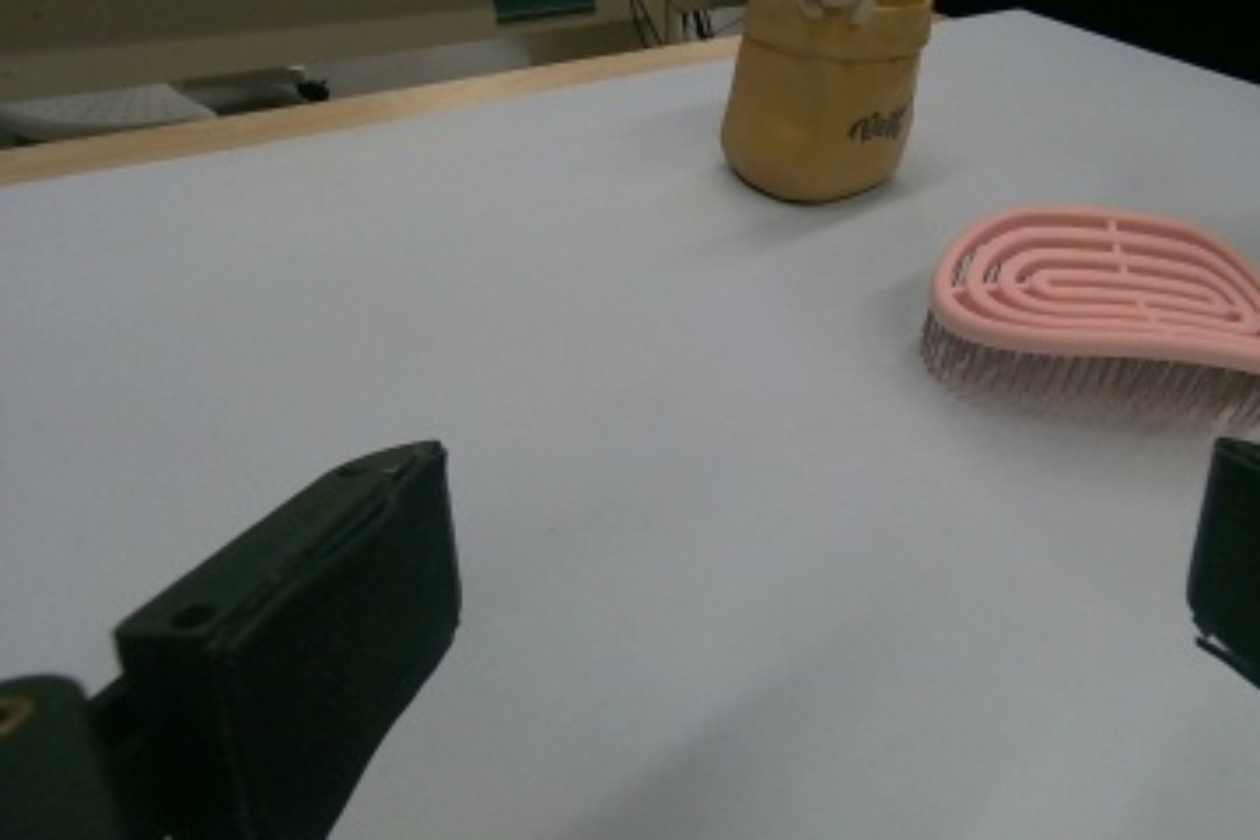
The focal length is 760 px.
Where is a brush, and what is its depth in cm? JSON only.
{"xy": [1104, 313], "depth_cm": 22.1}
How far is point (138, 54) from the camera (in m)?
1.11
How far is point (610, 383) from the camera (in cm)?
22.8
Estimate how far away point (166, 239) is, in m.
0.27
